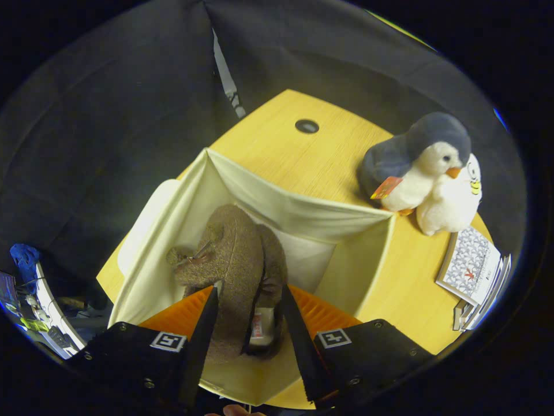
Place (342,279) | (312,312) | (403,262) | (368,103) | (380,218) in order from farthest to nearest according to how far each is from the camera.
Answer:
(368,103), (403,262), (342,279), (380,218), (312,312)

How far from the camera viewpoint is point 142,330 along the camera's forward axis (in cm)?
5.2

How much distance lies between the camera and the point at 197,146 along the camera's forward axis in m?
0.759

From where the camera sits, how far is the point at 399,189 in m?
0.245

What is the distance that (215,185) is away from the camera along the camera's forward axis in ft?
0.702

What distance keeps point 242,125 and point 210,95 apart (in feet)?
1.255

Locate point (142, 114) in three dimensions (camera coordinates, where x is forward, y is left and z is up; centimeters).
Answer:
(43.5, 42.7, 37.2)

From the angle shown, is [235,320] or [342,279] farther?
[342,279]

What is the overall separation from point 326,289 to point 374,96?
1.804ft

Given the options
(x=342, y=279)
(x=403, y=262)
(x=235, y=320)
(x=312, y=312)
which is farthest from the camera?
(x=403, y=262)

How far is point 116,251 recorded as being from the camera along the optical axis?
0.320 meters

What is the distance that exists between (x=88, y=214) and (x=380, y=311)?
0.949 meters

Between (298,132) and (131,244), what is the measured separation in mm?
490

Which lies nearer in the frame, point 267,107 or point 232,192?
point 232,192

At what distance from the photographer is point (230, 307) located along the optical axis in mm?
130

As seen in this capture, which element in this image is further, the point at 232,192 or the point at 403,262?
the point at 403,262

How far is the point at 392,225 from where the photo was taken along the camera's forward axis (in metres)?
0.140

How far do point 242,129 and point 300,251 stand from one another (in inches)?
13.88

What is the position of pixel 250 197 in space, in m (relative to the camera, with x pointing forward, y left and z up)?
(0.220, 0.031, 0.014)

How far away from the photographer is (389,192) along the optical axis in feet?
0.840

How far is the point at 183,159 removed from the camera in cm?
73.7

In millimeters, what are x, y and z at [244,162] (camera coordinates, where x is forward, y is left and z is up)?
(386, 66, 112)

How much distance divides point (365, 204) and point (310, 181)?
4.67 inches
